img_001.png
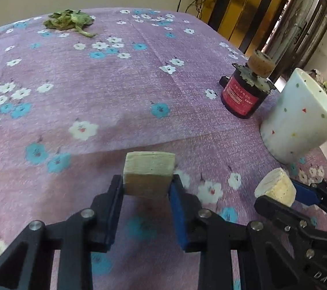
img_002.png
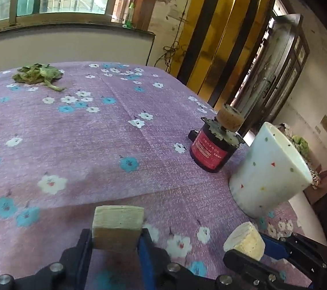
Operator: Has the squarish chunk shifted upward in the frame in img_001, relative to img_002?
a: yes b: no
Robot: a: yes
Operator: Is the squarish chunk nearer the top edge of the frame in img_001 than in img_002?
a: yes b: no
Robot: a: yes
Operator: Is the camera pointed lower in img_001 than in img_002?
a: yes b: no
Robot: a: yes
